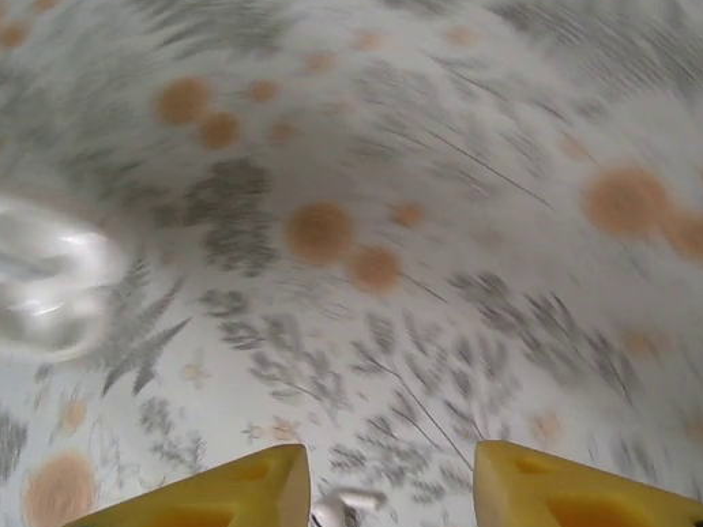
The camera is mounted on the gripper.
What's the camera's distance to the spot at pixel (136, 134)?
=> It's 368 millimetres away.
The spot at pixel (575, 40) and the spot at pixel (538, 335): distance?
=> I get 194 millimetres.
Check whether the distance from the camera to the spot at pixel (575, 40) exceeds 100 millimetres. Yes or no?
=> Yes.
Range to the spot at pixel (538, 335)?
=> 265 millimetres or so.
